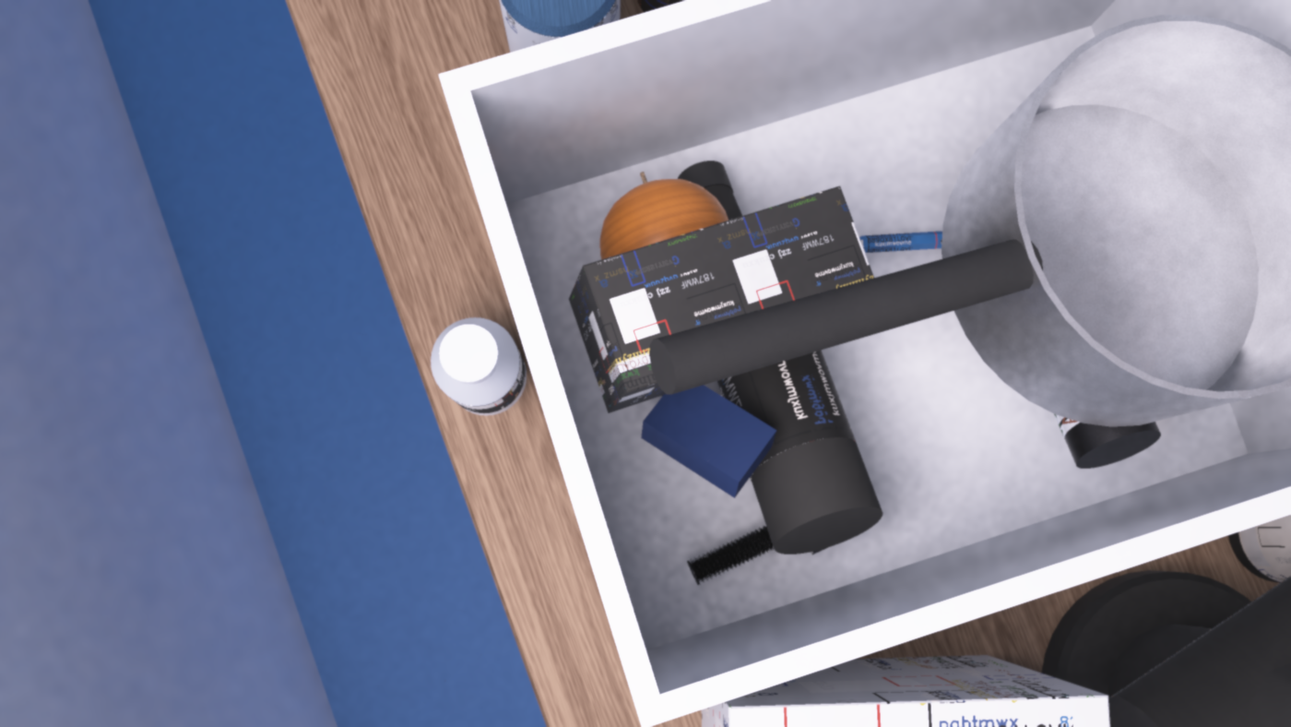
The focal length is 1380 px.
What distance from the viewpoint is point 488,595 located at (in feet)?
5.449

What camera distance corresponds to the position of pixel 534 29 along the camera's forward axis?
0.726 meters

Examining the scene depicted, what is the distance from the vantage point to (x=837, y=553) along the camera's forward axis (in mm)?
812

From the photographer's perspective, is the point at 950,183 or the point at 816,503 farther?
the point at 950,183

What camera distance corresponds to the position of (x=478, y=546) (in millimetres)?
1668

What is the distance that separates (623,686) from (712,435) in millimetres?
188

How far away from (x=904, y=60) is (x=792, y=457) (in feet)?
0.817

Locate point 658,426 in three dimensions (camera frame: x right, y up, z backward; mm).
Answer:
(7, -32, -702)

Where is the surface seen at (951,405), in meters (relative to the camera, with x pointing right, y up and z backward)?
(0.182, -0.025, -0.824)

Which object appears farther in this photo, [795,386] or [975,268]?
[795,386]

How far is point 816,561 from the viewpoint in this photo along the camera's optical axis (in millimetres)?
811

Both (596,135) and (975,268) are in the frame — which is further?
(596,135)

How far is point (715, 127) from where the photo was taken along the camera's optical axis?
2.662 ft

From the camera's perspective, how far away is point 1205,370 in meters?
0.670

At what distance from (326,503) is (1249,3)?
1.252 metres

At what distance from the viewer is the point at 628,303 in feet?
2.101

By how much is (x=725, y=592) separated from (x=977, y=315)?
0.832 ft

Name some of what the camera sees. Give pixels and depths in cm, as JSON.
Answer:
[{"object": "block", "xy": [709, 436], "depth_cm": 70.1}, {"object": "bottle", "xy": [479, 366], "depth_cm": 71.6}]
